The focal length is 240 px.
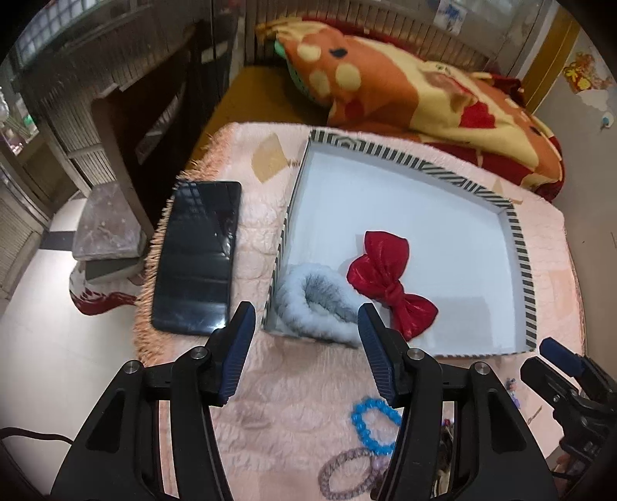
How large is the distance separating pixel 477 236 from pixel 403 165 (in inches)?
5.61

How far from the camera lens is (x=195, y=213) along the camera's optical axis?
220 millimetres

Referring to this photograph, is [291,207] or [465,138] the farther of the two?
[465,138]

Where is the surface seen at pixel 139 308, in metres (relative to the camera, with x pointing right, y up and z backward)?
(-0.161, -0.054, -0.184)

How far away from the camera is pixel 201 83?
1.506 feet

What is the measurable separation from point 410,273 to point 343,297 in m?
0.10

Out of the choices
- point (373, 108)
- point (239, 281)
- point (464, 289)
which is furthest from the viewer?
point (373, 108)

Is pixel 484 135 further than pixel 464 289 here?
Yes

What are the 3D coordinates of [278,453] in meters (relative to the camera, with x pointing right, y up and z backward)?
(-0.023, -0.172, -0.147)

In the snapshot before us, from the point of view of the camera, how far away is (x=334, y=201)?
0.25 meters

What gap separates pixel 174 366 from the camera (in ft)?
0.21

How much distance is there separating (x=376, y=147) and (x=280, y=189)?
126 mm

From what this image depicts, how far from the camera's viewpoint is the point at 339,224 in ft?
0.79

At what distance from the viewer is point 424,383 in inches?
2.37

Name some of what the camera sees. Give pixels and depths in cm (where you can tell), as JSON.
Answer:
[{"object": "orange-red patterned quilt", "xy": [424, 100], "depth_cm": 23.2}, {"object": "black phone", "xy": [196, 254], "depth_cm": 20.4}, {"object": "red bow", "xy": [390, 281], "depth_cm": 20.0}, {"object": "mauve hair tie", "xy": [347, 474]}, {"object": "grey-white fluffy scrunchie", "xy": [312, 304], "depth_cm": 16.6}]

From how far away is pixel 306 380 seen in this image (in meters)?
0.18

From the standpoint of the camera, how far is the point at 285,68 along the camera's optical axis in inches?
16.15

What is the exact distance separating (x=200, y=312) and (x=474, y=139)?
17.02 inches
